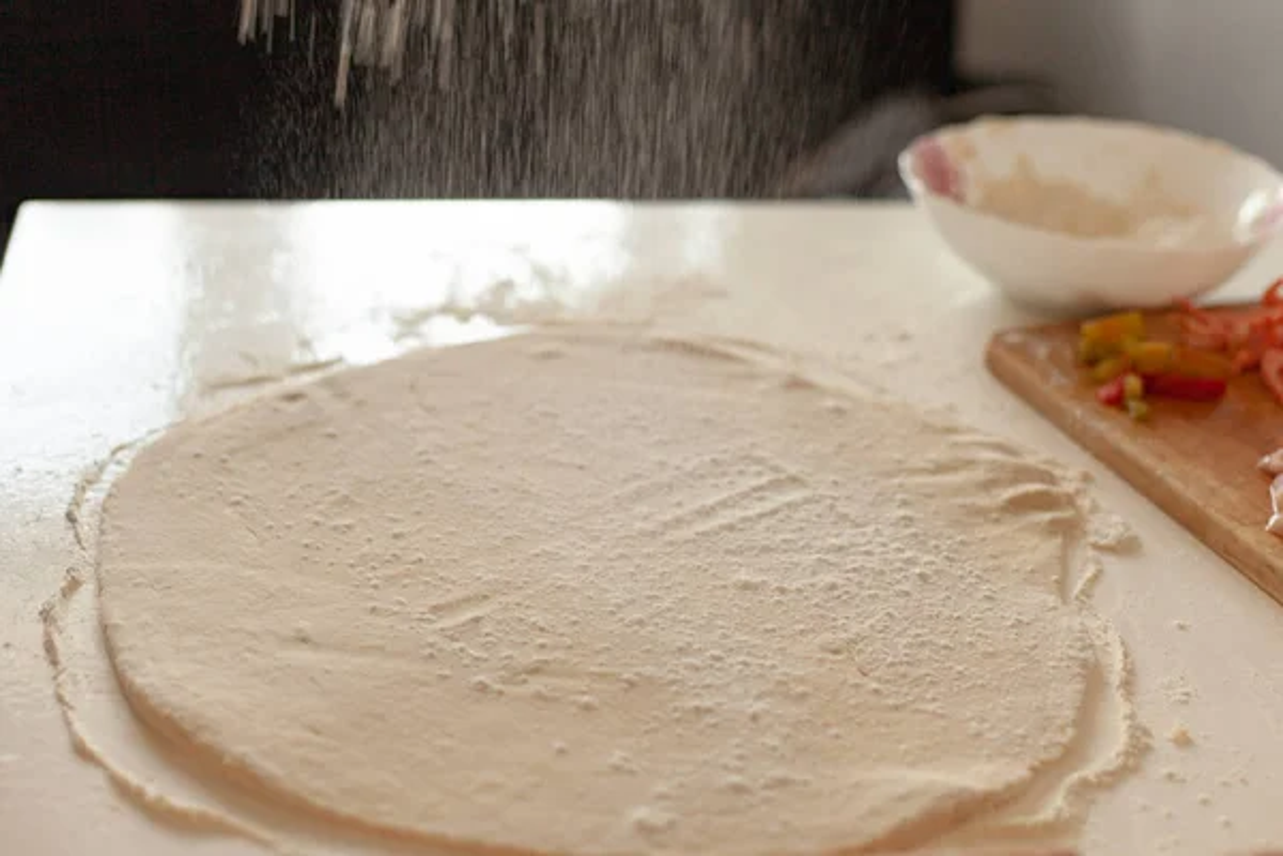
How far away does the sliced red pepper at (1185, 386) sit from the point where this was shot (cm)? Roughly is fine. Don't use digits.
One hundred one centimetres
